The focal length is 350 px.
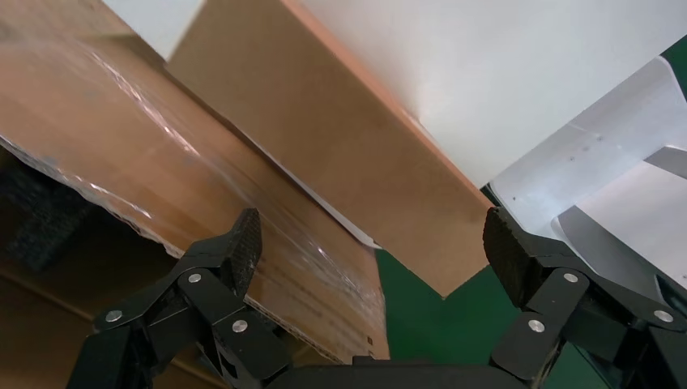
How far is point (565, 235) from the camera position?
34.35 inches

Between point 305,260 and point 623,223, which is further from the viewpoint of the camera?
point 623,223

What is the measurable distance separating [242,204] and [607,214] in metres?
0.850

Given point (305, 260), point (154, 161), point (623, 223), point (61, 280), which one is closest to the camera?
point (154, 161)

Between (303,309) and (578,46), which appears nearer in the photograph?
(303,309)

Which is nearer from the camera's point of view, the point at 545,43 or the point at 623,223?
the point at 545,43

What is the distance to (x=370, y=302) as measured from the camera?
39.3cm

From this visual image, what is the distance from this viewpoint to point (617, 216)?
78.2cm

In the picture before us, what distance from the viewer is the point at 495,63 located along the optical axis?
38.1 centimetres

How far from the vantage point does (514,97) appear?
398 mm

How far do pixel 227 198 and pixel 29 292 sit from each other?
0.308 m

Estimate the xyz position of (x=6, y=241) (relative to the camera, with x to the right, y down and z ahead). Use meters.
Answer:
(-0.379, 0.048, 0.393)

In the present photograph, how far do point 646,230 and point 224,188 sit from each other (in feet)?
2.751

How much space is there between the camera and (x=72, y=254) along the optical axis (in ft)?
1.493

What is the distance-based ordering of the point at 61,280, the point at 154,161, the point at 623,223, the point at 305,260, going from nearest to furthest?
the point at 154,161 → the point at 305,260 → the point at 61,280 → the point at 623,223

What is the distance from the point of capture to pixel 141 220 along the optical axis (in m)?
0.215

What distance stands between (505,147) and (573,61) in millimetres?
114

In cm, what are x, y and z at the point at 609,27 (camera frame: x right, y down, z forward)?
(28.2, -18.2, 37.1)

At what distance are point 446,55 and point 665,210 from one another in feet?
2.235

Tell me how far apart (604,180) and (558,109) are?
605mm

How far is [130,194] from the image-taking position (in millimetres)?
221

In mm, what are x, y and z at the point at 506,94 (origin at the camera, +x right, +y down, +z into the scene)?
(183, -118, 396)

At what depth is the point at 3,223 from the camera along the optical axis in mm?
374
